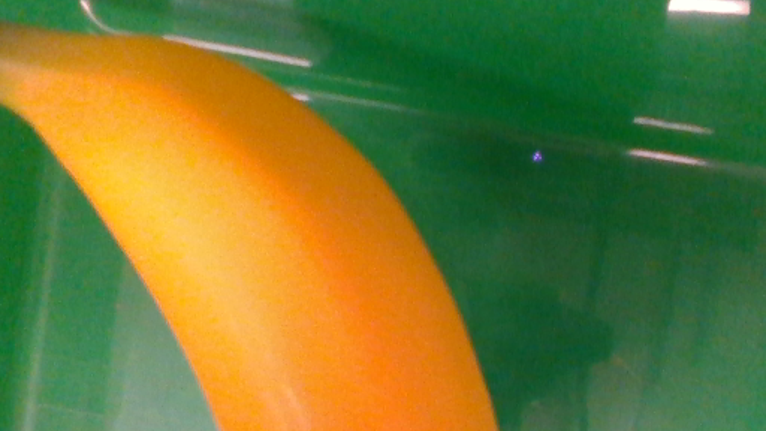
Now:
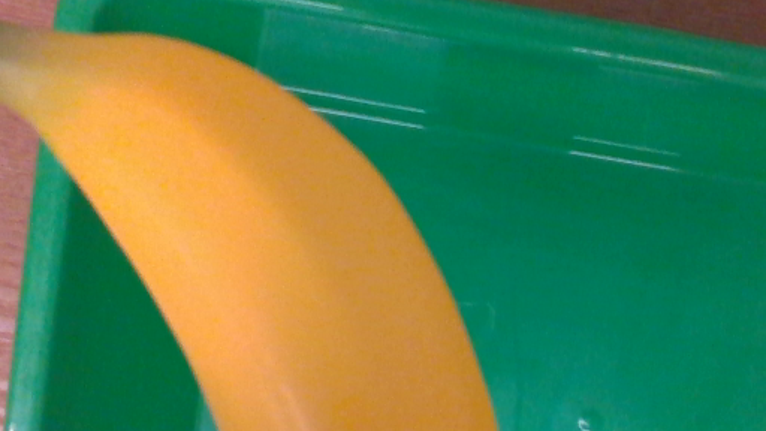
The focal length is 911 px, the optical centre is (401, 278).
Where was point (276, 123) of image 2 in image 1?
moved
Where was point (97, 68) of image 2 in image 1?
moved
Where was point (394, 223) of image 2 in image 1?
moved
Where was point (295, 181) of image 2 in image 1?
moved
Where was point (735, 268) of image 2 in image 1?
out of view
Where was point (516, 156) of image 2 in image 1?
[633, 176]
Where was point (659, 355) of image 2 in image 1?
out of view
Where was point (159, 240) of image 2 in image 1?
moved
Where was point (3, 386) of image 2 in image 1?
out of view
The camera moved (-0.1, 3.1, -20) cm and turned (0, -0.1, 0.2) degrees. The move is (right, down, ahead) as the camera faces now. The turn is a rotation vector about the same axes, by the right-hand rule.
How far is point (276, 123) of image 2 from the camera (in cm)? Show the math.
Same point in image 1: it moved, so can't triangulate
Depth by eye ≈ 12.7 cm
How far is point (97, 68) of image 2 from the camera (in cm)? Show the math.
Same point in image 1: it moved, so can't triangulate
Depth by eye ≈ 12.7 cm
